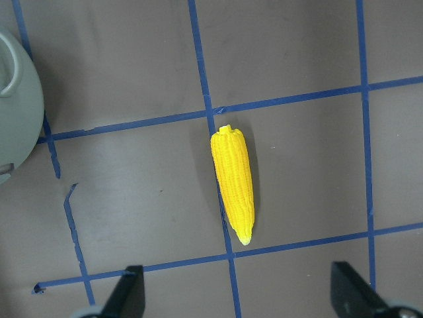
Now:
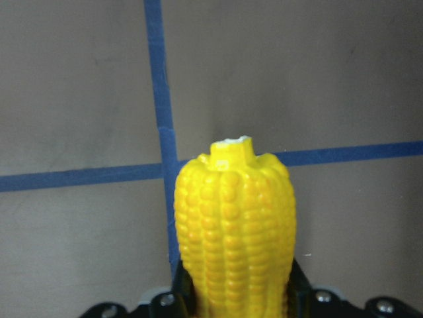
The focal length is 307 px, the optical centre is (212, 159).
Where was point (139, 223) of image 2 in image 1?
[197, 137]
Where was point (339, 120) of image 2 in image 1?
[282, 85]
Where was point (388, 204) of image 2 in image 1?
[309, 122]
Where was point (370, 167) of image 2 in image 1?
[299, 105]
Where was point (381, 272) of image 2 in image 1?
[310, 155]
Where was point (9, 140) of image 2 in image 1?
[143, 104]
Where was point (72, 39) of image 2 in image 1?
[166, 61]
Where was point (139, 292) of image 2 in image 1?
[199, 168]
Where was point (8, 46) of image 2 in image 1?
[142, 66]
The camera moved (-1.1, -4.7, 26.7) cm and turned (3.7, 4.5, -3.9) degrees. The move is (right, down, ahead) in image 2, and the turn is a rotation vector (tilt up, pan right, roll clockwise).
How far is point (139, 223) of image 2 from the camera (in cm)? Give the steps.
Same point in image 1: (197, 137)
Lens distortion: small
With the camera's turn undone = (197, 137) rotated by (-3.7, -4.5, 3.9) degrees = (174, 155)
Disparity in y = 155 - 223 = -68 px
Pixels from centre = 155 - 159 = -4 px
Depth = (focal length * move down - pixels from centre * move ahead) / disparity = (307 * (-4.7) - (-4) * 26.7) / (-68) = (-1442.9 - (-106.8)) / (-68) = -1336.1 / (-68) = 19.6 cm
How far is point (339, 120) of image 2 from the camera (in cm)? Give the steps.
Same point in image 1: (282, 85)
Lens distortion: small
With the camera's turn undone = (282, 85) rotated by (-3.7, -4.5, 3.9) degrees = (260, 111)
Disparity in x = 260 - 339 = -79 px
Pixels from centre = 260 - 212 = 48 px
Depth = (focal length * move right - pixels from centre * move ahead) / disparity = (307 * (-1.1) - 48 * 26.7) / (-79) = (-337.7 - 1281.6) / (-79) = -1619.3 / (-79) = 20.5 cm
